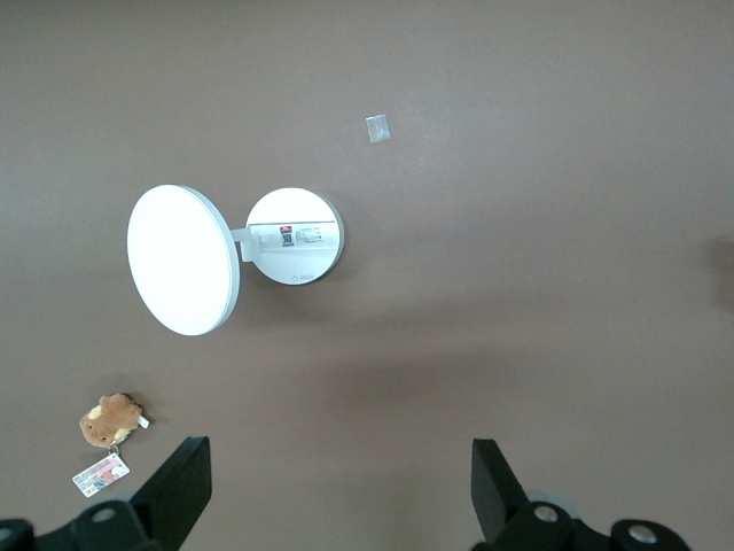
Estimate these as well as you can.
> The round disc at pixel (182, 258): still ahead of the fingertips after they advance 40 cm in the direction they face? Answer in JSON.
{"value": false}
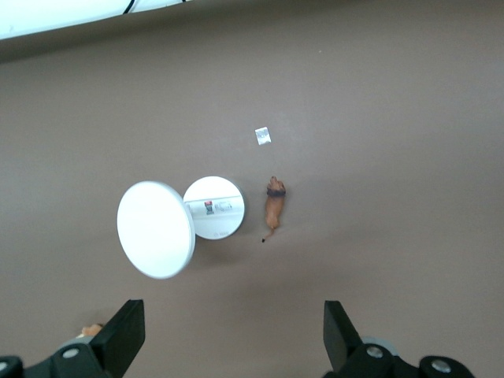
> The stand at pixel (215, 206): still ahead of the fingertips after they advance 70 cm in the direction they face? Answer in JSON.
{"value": false}
